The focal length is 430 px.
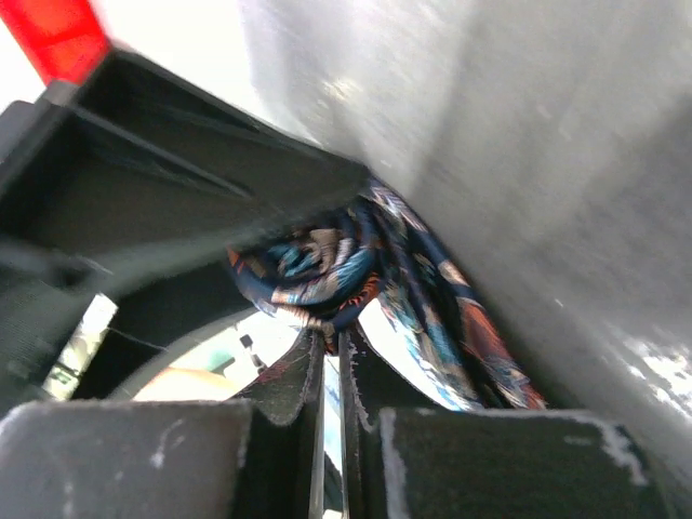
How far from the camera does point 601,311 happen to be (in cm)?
8.2

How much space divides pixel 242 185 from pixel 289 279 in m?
0.031

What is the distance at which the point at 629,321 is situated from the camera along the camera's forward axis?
0.253 ft

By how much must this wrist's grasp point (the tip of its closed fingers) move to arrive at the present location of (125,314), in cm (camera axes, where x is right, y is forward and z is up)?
(-7.8, 0.7, 0.1)

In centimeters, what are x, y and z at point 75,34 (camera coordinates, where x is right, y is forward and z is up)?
(-27.0, 41.8, 22.9)

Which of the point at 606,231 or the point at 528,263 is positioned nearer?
the point at 606,231

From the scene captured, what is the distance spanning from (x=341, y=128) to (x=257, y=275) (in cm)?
5.2

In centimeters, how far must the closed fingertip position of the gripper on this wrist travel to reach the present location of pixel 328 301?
2.7

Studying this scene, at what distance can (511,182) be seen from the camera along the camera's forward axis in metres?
0.083

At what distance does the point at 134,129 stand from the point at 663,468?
0.500 ft

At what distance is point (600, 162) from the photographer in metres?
0.066

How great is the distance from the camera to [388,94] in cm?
10.1

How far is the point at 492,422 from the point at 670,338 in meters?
0.058

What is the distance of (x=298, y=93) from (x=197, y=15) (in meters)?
0.082

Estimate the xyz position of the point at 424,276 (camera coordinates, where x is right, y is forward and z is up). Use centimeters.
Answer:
(2.3, 12.3, -0.4)

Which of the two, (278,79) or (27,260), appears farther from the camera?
(278,79)

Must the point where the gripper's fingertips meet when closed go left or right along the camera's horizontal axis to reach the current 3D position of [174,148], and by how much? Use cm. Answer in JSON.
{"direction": "left", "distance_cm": 4.4}

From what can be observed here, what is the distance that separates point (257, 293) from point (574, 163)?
9.2cm

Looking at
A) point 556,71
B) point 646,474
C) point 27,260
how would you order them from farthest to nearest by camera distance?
point 27,260 → point 556,71 → point 646,474

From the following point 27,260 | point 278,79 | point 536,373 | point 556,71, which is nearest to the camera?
point 556,71

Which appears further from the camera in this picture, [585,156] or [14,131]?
[14,131]

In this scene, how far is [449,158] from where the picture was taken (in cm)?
9.5

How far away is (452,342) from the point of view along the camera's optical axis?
0.386 ft

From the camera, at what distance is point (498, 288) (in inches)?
4.14

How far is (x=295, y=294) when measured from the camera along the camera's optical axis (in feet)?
0.402

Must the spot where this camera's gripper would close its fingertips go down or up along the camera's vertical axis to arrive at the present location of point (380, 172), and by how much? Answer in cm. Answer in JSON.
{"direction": "up", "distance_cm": 4.7}

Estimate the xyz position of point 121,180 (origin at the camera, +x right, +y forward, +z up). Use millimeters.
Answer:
(-60, 112, 22)
